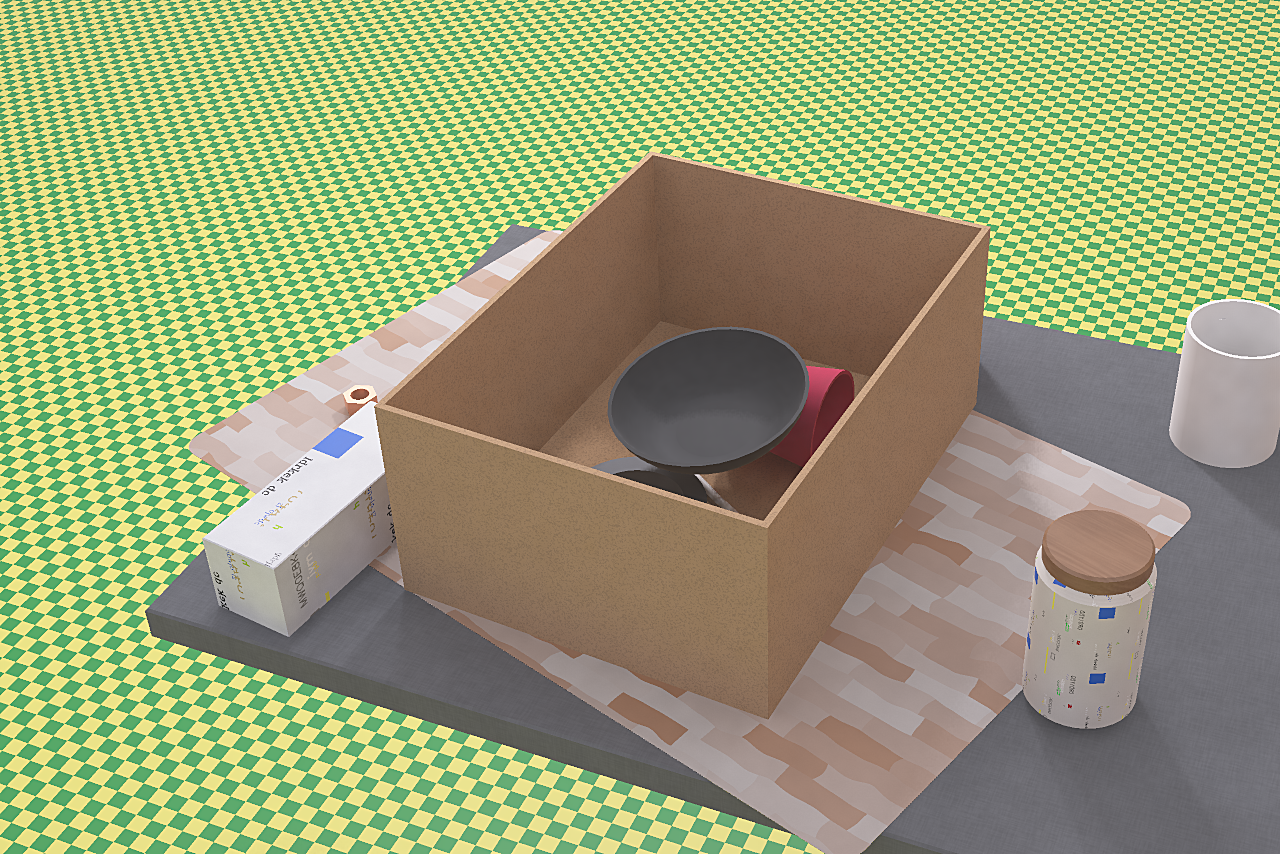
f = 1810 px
Operator: Quick one: depth of the mug located at (x=1228, y=387)? Tell me briefly.
Robot: The depth is 138cm.
Operator: Compute the depth of the box located at (x=305, y=530) in camera coordinates. Tell me briefly.
Robot: That's 130cm.
Operator: Measure the mug located at (x=1228, y=387) to point (x=1198, y=7), straight line. Tell me briefly.
Robot: I get 250cm.
Operator: In this picture, how far from the camera is the jar located at (x=1089, y=618)? Tell me briefly.
Robot: Roughly 114cm.
Operator: which is nearer, point (x=1267, y=774) or the bowl located at (x=709, y=399)
Tell me briefly.
Robot: Point (x=1267, y=774) is in front.
Operator: How far does the camera sit from point (x=693, y=613)? Tell me briefly.
Robot: Somewhere near 120cm.
